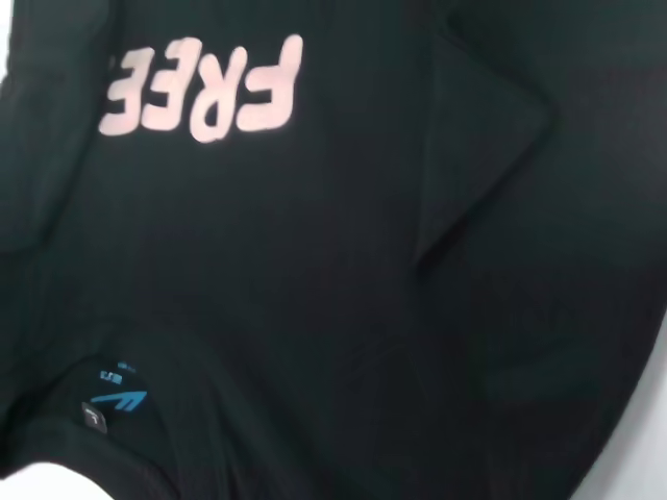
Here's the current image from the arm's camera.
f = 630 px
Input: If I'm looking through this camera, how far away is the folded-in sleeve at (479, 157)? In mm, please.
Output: I'd estimate 233 millimetres.
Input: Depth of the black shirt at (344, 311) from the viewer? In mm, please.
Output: 255 millimetres from the camera.
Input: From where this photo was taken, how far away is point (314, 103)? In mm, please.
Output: It's 290 millimetres away.
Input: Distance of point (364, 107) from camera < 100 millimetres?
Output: No
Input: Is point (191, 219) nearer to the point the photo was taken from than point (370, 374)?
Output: No
